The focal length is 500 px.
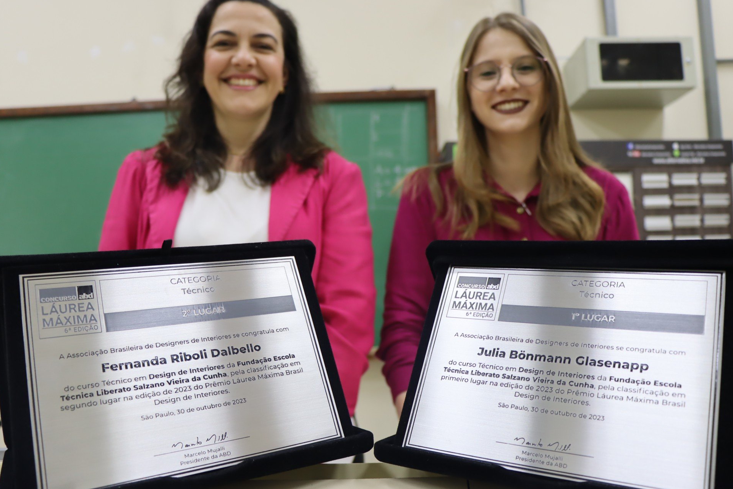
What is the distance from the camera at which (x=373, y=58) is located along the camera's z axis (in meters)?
2.34

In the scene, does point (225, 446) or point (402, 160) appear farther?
point (402, 160)

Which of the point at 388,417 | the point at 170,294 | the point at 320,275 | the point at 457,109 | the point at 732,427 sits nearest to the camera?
the point at 732,427

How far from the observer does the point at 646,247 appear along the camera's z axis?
0.47 meters

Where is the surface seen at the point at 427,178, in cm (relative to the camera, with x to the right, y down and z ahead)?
(15, -16, 123)

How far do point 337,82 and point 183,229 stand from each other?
1.48 meters

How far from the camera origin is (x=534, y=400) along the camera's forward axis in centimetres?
46

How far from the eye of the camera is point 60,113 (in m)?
2.23

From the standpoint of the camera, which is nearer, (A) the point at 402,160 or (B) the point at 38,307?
(B) the point at 38,307

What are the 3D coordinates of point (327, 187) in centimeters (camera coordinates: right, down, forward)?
(-9, -13, 113)

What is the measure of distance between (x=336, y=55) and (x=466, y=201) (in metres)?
1.49

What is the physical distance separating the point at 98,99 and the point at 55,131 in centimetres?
23

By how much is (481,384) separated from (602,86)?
6.44ft

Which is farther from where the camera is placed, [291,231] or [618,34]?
[618,34]

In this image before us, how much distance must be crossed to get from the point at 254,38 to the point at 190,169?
1.15ft

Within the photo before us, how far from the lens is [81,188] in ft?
7.16

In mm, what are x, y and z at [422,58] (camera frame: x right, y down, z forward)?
(262, -873, 2340)

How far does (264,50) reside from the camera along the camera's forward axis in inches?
47.7

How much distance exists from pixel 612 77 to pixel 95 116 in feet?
7.36

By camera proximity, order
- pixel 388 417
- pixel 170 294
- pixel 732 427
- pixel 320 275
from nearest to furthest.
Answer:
pixel 732 427, pixel 170 294, pixel 320 275, pixel 388 417

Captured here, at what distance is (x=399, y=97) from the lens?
2.28 m

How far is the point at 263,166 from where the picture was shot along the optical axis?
1.16 meters

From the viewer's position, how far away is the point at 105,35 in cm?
234
